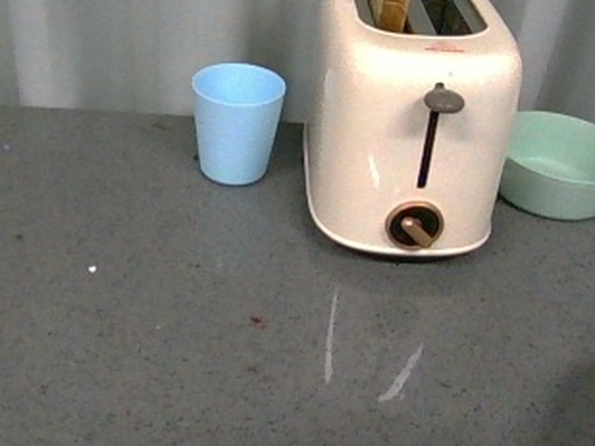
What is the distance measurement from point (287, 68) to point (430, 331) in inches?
13.16

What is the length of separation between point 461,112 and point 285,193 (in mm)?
196

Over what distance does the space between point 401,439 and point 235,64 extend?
0.409 metres

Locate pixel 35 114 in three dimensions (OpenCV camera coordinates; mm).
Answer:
(-259, -107, 734)

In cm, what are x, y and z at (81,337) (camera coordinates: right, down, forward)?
(-13.8, 7.3, 48.6)

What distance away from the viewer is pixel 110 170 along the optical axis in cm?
65.9

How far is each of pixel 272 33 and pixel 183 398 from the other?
0.407 metres

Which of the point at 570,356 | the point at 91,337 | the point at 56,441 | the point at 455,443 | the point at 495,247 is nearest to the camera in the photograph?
the point at 56,441

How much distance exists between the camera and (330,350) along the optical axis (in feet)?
1.646

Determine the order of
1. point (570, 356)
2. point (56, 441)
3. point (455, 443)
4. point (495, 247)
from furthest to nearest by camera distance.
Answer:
1. point (495, 247)
2. point (570, 356)
3. point (455, 443)
4. point (56, 441)

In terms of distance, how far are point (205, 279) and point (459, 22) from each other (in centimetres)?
26.6

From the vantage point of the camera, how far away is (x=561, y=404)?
486 millimetres

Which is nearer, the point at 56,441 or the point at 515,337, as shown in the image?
the point at 56,441

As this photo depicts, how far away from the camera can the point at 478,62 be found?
49.8cm

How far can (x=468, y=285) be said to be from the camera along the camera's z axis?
0.573m

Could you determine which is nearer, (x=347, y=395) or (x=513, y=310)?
(x=347, y=395)

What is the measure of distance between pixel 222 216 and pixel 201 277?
0.080m

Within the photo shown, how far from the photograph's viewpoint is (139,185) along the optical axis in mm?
642

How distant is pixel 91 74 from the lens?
741mm

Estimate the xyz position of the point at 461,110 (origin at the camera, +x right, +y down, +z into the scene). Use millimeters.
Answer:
(99, -69, 481)

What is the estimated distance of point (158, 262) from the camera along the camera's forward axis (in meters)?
0.559

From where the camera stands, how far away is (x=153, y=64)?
738 mm

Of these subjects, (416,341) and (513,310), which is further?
(513,310)
